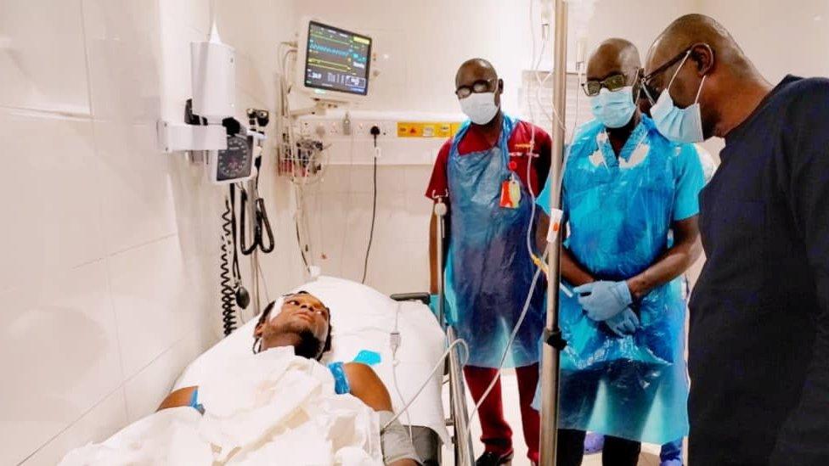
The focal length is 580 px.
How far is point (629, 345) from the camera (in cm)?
148.4
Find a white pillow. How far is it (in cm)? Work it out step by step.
Position in the image: (358, 335)
Opposite edges: (221, 340), (440, 356)
Size in the image = √((440 − 221)² + (356 − 340)²) = 220 px
True size ≈ 62.0 cm
Depth = focal length × true size ÷ size in the image = 580 × 62.0 ÷ 220 = 163.5 cm
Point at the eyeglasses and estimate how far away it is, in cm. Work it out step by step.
Position in the image: (659, 71)
Opposite edges: (645, 94), (690, 46)
Size in the image = √((690 − 645)² + (94 − 46)²) = 66 px
True size ≈ 13.2 cm
Depth = focal length × true size ÷ size in the image = 580 × 13.2 ÷ 66 = 116.0 cm
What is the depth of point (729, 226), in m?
0.97
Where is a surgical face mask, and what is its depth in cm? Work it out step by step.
Position in the image: (679, 116)
Opposite edges: (682, 58), (683, 142)
Size in the image = √((683 − 682)² + (142 − 58)²) = 84 px
True size ≈ 16.1 cm
Depth = focal length × true size ÷ size in the image = 580 × 16.1 ÷ 84 = 111.2 cm
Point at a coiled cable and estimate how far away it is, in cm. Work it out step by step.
Position in the image: (226, 274)
Opposite edges: (226, 198), (228, 334)
Size in the image = √((228 − 226)² + (334 − 198)²) = 136 px
True size ≈ 38.2 cm
Depth = focal length × true size ÷ size in the image = 580 × 38.2 ÷ 136 = 162.9 cm
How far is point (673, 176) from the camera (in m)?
1.44
